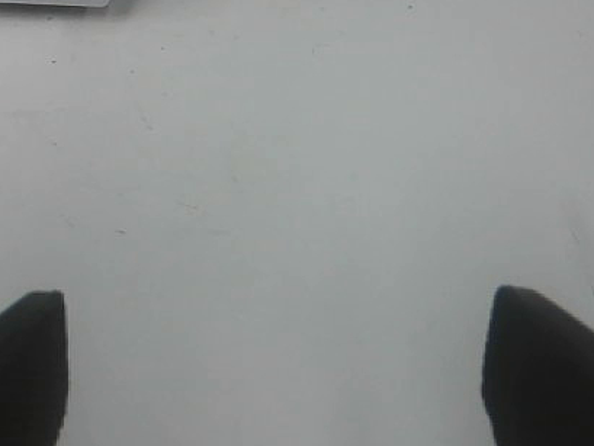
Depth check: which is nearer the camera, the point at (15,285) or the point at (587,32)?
point at (15,285)
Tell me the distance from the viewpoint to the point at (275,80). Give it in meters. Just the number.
0.494
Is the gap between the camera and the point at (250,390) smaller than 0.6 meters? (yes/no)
yes
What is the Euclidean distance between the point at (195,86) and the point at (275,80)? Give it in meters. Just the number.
0.055
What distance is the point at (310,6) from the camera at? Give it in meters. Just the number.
0.541
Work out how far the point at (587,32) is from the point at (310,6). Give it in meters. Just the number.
0.208
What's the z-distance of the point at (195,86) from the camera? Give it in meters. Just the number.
0.486
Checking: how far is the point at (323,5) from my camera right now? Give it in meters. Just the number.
0.543
